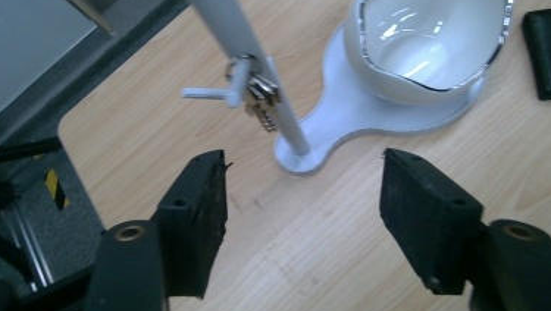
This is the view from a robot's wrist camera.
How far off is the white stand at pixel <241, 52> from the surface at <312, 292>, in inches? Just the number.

9.4

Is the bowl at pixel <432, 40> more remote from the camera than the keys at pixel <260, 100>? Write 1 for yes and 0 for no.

1

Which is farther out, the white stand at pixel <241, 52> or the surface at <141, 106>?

surface at <141, 106>

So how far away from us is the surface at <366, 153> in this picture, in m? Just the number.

0.336

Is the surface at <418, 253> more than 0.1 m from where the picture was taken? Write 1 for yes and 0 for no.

0

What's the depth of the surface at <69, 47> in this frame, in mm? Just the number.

1246

